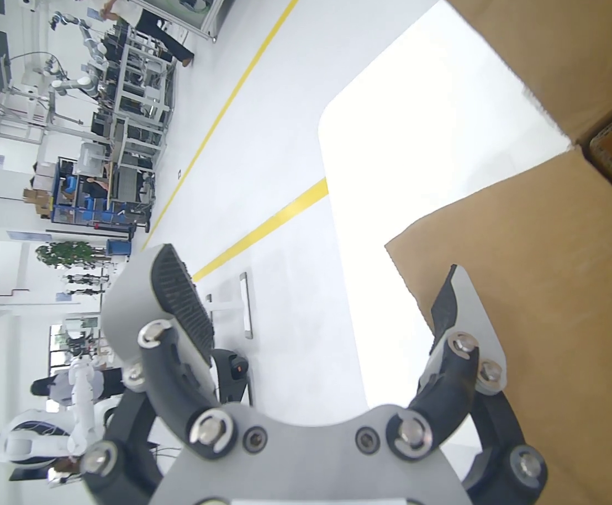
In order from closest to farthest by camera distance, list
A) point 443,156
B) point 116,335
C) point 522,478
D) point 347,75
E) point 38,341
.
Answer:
1. point 522,478
2. point 116,335
3. point 443,156
4. point 347,75
5. point 38,341

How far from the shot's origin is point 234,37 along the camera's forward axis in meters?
2.474

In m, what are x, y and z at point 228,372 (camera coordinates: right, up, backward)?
(-0.509, -0.787, -1.722)

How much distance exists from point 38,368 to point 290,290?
6.498m

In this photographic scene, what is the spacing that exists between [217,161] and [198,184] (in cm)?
53.3

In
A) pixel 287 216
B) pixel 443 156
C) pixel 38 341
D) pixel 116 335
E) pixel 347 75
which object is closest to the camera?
pixel 116 335

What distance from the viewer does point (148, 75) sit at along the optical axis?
167.14 inches

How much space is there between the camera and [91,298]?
5.756m

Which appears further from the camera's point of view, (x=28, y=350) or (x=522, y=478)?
(x=28, y=350)

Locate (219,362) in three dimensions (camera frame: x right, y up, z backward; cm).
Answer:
(-57.1, -72.2, -172.5)

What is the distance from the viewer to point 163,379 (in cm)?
7.0

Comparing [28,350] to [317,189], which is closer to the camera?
[317,189]

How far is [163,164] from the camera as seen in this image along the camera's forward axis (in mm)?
4283

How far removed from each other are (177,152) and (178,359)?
4.262 metres

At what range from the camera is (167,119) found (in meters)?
4.286

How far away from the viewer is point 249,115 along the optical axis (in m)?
2.118

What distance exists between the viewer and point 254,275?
1904 mm

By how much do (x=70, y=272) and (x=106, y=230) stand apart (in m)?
1.337

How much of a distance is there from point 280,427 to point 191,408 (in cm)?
2.4

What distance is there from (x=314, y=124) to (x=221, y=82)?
5.747 feet

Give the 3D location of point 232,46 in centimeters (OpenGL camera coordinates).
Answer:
(-71.7, 199.1, -250.0)

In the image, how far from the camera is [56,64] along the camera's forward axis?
12.062 feet

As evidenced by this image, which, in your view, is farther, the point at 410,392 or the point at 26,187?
the point at 26,187
